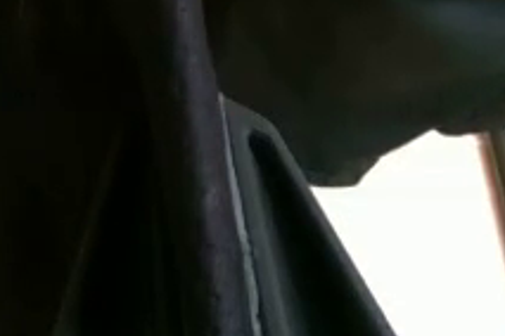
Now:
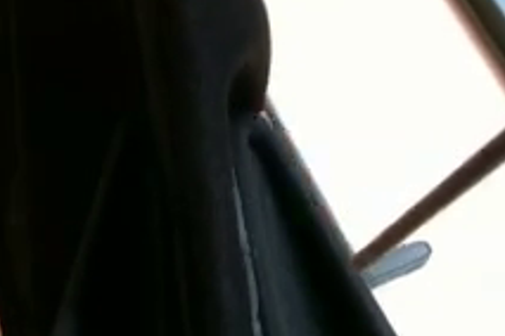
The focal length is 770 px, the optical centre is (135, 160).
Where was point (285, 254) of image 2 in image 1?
on the gripper
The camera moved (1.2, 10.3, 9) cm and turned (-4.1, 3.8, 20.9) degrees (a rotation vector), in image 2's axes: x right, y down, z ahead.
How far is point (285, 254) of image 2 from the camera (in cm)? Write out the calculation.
Same point in image 1: it moves with the camera, so can't triangulate
Depth ~ 10.0 cm
